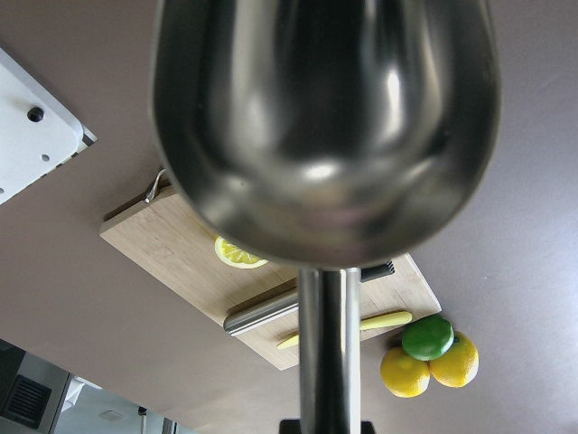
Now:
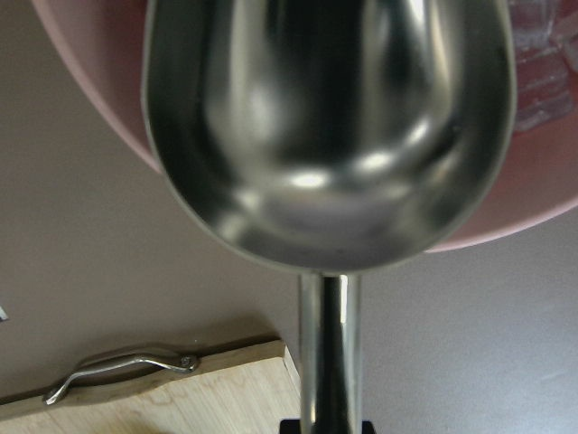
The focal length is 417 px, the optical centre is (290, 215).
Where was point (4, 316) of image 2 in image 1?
[94, 138]
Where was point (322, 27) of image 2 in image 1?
moved
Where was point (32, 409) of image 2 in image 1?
[138, 208]
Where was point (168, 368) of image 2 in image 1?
hidden
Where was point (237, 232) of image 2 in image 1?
moved
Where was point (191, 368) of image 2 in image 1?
hidden
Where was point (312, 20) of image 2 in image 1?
moved
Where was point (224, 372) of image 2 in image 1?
hidden
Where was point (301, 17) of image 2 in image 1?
moved
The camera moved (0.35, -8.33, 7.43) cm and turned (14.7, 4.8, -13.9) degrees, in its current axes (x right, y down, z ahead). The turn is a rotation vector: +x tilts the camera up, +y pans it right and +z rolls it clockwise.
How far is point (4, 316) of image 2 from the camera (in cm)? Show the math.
Same point in image 1: (94, 138)
Lens distortion: small
With the camera's turn undone = (94, 138) rotated by (-14.7, -4.8, 13.9) degrees = (68, 194)
Parallax in y = 194 - 316 = -122 px
Pixels from centre = 194 - 215 = -21 px
Depth = (focal length · move down - pixels from centre · move ahead) / parallax = (417 · (-8.33) - (-21) · 7.43) / (-122) = (-3473.61 - (-156.03)) / (-122) = -3317.58 / (-122) = 27.2 cm
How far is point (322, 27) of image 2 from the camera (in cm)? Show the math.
Same point in image 1: it moved, so can't triangulate
Depth ≈ 10.7 cm
